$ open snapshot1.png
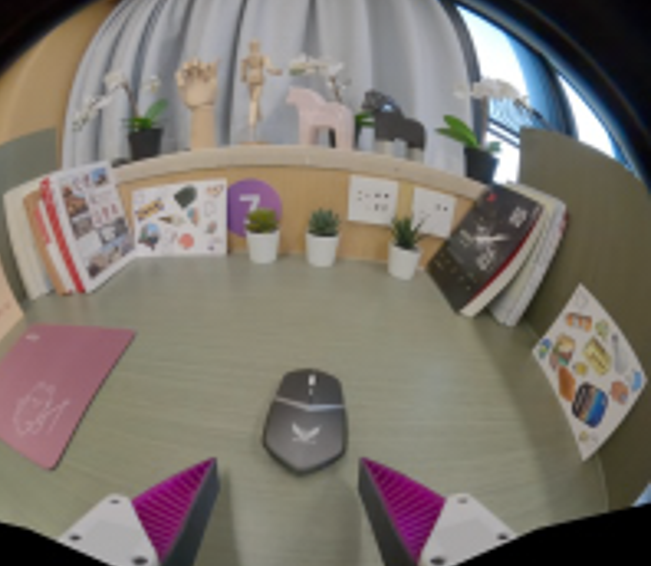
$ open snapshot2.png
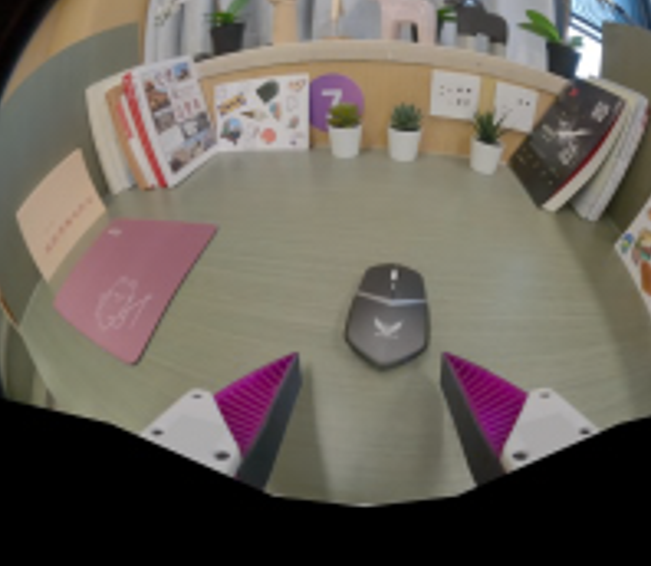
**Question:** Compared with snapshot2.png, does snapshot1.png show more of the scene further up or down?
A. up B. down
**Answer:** A

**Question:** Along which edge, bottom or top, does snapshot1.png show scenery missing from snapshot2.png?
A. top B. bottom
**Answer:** A

